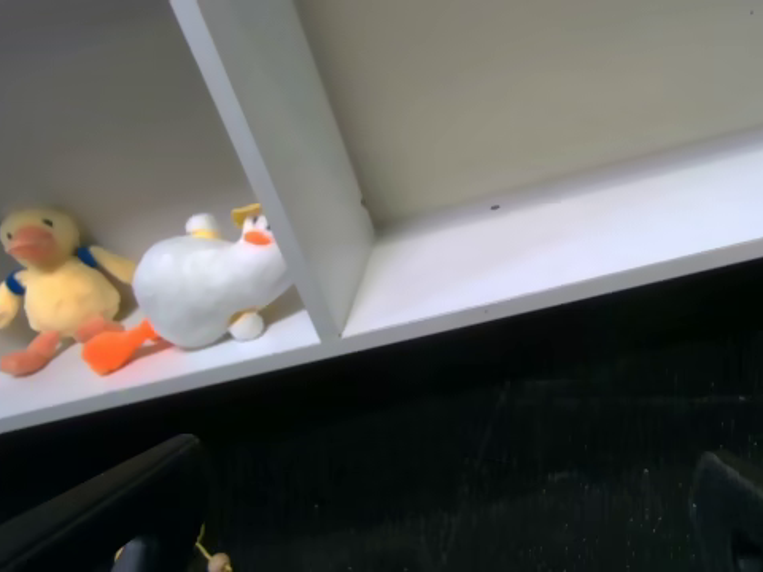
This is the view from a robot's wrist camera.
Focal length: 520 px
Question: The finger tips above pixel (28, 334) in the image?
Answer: No.

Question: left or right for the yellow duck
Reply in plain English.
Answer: I'm going with left.

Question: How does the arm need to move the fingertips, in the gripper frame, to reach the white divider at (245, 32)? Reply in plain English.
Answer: Travel 12.4 centimeters to the left, 6.4 centimeters up and 25.1 centimeters forward.

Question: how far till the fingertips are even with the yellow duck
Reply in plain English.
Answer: That'd be 28.2 centimeters.

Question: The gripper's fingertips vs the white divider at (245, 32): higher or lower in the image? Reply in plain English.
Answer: The gripper's fingertips are lower in the image.

